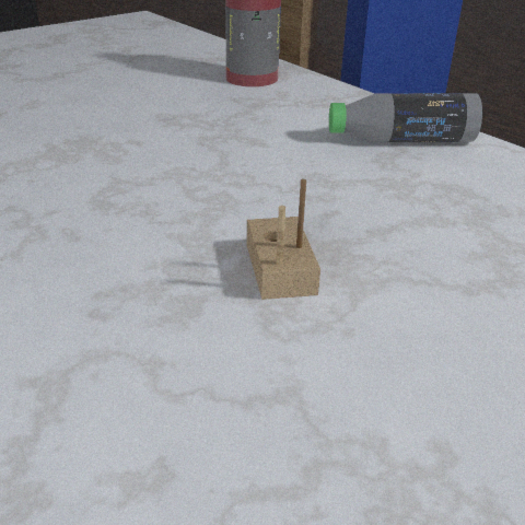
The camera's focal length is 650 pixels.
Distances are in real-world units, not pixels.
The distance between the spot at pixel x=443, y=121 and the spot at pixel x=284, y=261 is 29.8 centimeters.
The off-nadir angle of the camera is 57°.
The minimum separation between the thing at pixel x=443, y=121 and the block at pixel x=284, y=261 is 19.4 centimeters.
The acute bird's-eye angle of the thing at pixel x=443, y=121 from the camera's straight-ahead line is 87°.
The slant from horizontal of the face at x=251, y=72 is 89°.
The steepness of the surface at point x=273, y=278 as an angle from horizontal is 90°.
